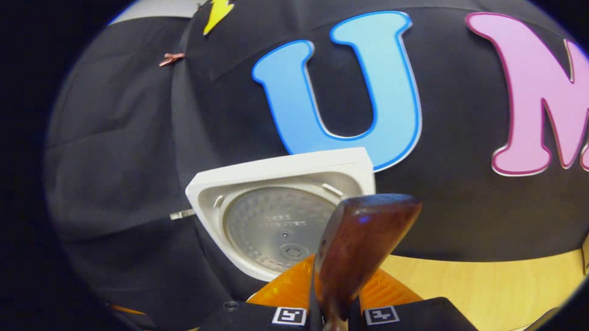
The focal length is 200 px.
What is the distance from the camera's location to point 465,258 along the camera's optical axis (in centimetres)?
28.6

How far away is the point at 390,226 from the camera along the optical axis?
0.184 feet

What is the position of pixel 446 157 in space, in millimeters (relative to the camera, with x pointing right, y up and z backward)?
(226, 16, -228)

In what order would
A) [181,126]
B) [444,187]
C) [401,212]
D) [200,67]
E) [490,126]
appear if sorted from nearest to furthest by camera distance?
[401,212], [490,126], [444,187], [200,67], [181,126]

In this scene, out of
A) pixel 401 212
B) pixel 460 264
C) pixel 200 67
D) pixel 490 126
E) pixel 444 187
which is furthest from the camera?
pixel 200 67

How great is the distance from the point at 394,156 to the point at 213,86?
1.615ft

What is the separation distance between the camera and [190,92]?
54.9cm

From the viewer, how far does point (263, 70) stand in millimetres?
343

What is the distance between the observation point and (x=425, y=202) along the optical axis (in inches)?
11.42

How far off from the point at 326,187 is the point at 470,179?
242mm

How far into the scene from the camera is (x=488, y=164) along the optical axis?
183 millimetres

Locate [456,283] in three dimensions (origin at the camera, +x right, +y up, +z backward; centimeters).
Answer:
(37.8, -33.3, -26.3)

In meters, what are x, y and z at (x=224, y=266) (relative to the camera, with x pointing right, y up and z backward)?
(-0.293, -0.436, -0.633)

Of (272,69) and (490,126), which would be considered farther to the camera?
(272,69)

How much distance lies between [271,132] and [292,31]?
0.245 meters

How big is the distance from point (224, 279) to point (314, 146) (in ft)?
2.392

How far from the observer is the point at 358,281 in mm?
63

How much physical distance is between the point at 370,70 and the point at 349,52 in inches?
1.99

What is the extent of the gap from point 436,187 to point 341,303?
292mm

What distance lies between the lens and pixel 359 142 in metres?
0.307

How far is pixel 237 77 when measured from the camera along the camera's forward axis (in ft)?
1.339

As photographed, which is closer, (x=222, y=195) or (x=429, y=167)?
(x=222, y=195)

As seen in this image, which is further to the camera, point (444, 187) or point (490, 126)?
point (444, 187)
